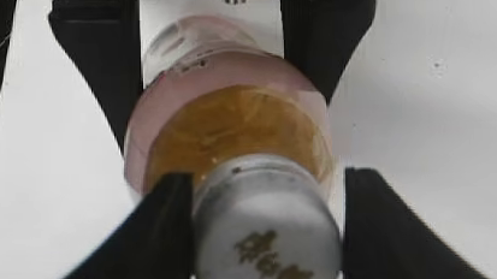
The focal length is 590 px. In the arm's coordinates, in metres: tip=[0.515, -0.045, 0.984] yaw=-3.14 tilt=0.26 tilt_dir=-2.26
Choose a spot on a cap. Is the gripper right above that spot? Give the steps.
Cap: pixel (267, 237)
Going straight down, the gripper lands at: (271, 218)
Offset right in the image ≈ -0.003 m
Offset up in the image ≈ 0.003 m
Image right, in the arm's axes = (cos(yaw), sin(yaw)) = (cos(-3.14), sin(-3.14)) = (-1.000, -0.002)
Image up, in the arm's axes = (-sin(yaw), cos(yaw)) = (0.002, -1.000)
Move = offset right × image right + offset up × image up = -0.003 × (-1.000, -0.002) + 0.003 × (0.002, -1.000) = (0.003, -0.003) m
Goal = tip + move = (0.515, -0.045) + (0.003, -0.003) = (0.518, -0.048) m
Length of the move = √(0.003² + (-0.003)²) = 0.004 m
Lined up (within 0.02 m)? 0.004 < 0.02, so yes
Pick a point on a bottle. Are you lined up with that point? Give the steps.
Bottle: pixel (228, 113)
Going straight down, the gripper lands at: (271, 218)
Offset right in the image ≈ -0.006 m
Offset up in the image ≈ 0.016 m
Image right, in the arm's axes = (cos(yaw), sin(yaw)) = (cos(-3.14), sin(-3.14)) = (-1.000, -0.002)
Image up, in the arm's axes = (-sin(yaw), cos(yaw)) = (0.002, -1.000)
Move = offset right × image right + offset up × image up = -0.006 × (-1.000, -0.002) + 0.016 × (0.002, -1.000) = (0.006, -0.016) m
Goal = tip + move = (0.515, -0.045) + (0.006, -0.016) = (0.521, -0.061) m
Length of the move = √(0.006² + (-0.016)²) = 0.017 m
Lined up (within 0.02 m)? 0.017 < 0.02, so yes
